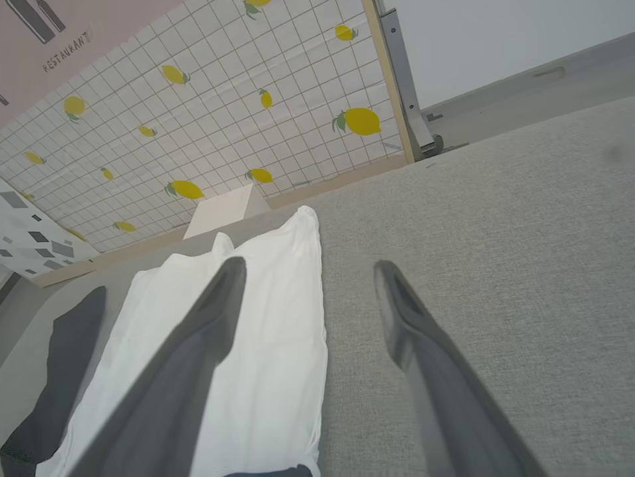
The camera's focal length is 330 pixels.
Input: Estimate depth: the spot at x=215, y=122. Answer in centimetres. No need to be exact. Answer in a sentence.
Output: Seen from the camera, the spot at x=215, y=122 lies at a depth of 88 centimetres.
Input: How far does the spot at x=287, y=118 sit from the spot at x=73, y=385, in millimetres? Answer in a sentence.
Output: The straight-line distance between the spot at x=73, y=385 and the spot at x=287, y=118 is 729 millimetres.
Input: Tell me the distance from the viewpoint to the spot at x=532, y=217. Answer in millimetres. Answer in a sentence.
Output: Relative to the camera, the spot at x=532, y=217 sits at a depth of 284 millimetres.
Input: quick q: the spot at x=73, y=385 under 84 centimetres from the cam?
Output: Yes
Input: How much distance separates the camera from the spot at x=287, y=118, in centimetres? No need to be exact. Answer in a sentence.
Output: From the lens, the spot at x=287, y=118 is about 86 centimetres away.
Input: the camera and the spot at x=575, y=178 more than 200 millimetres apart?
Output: Yes
